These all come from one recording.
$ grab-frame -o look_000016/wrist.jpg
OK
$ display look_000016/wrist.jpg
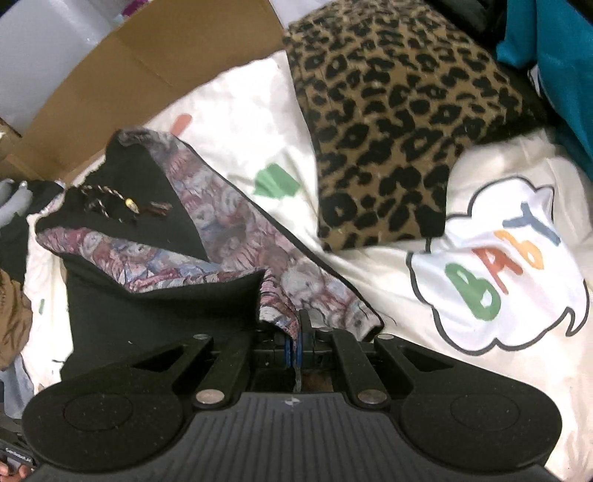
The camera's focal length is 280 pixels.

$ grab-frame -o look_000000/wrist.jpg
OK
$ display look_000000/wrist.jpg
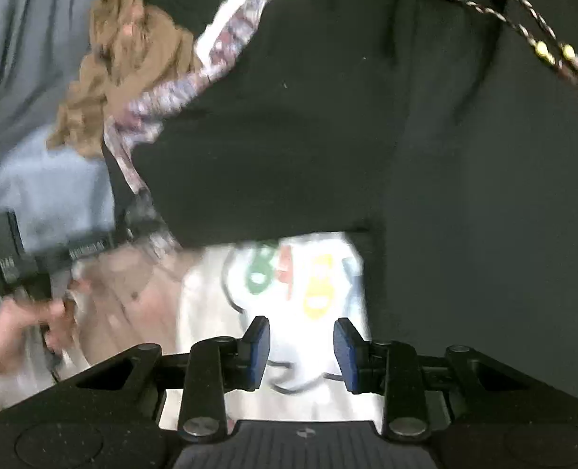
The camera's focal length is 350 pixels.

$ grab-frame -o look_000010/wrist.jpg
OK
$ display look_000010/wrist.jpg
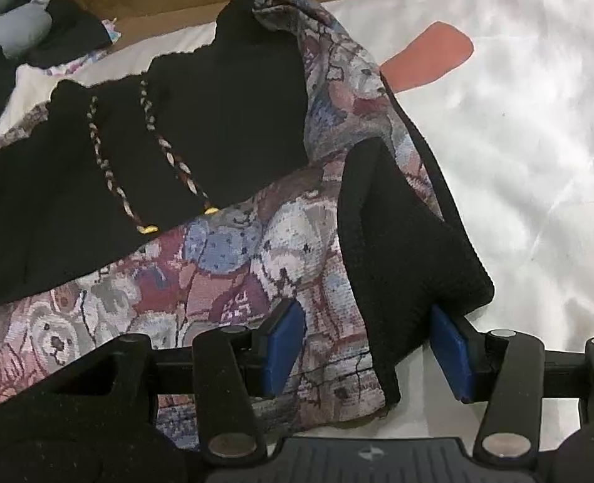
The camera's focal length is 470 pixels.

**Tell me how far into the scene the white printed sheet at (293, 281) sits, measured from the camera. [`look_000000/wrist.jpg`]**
276 millimetres.

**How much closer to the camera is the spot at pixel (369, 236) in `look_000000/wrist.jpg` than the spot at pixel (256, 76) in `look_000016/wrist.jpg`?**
100 millimetres.

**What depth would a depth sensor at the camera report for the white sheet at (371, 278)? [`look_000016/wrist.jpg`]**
186 millimetres.

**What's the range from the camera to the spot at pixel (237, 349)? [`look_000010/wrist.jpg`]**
99 millimetres.

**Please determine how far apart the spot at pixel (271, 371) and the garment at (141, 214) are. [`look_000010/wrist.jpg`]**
173 millimetres.

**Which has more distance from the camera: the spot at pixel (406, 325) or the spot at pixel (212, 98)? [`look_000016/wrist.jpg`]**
The spot at pixel (212, 98).

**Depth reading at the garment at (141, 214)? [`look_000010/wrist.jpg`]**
245 millimetres.

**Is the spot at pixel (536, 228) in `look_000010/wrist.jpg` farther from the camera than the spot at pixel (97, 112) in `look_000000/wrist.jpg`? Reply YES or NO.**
NO.

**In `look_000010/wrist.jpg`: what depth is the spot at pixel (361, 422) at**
150 millimetres.

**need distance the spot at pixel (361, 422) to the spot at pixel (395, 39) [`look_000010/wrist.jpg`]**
239 millimetres.

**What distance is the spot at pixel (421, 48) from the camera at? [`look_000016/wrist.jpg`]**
176 millimetres.

